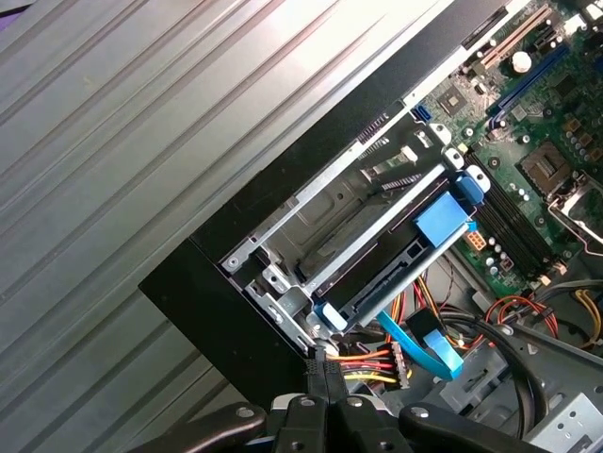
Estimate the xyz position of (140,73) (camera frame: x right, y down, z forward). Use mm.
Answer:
(-150, -147, 344)

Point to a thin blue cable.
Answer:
(415, 350)

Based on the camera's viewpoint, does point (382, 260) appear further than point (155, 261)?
No

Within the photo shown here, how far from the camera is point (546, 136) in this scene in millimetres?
362

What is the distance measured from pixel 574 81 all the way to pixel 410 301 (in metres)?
0.273

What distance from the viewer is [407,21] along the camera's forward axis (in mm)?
365

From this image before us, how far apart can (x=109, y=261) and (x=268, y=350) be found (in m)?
0.233

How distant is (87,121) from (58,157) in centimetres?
4.2

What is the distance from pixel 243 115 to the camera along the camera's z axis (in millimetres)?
354

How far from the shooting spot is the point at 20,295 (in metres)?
0.343

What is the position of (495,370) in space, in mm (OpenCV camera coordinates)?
(168, 120, 320)

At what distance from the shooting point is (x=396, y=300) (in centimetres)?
29.4

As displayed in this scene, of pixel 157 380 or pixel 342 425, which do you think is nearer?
pixel 342 425

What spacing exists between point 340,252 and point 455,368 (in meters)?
0.083

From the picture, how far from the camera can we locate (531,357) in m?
0.308

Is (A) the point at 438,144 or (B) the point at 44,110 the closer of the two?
(A) the point at 438,144

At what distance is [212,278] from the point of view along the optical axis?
0.183 metres

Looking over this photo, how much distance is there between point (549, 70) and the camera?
0.359 meters
